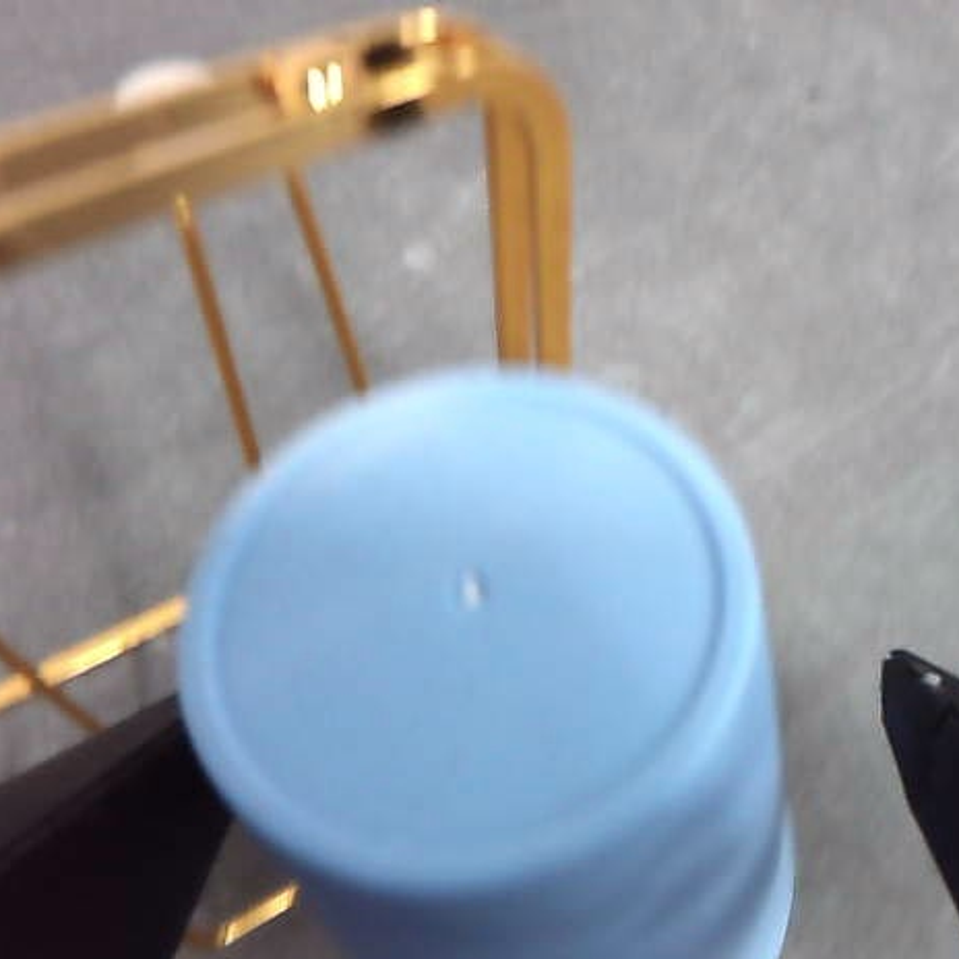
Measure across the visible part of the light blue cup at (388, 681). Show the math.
Real size ≈ 5.6 cm
Opposite edges: (182, 681), (771, 681)
Size in pixels = 771 − 182 = 589 px
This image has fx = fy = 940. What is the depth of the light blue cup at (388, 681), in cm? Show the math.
Distance = focal length × real size / size in pixels = 940 × 5.6 / 589 = 8.9 cm
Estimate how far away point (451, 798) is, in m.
0.080
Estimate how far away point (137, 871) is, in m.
0.100
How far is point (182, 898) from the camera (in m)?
0.110
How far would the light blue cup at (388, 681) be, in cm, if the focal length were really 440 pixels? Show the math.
Distance = focal length × real size / size in pixels = 440 × 5.6 / 589 = 4.2 cm
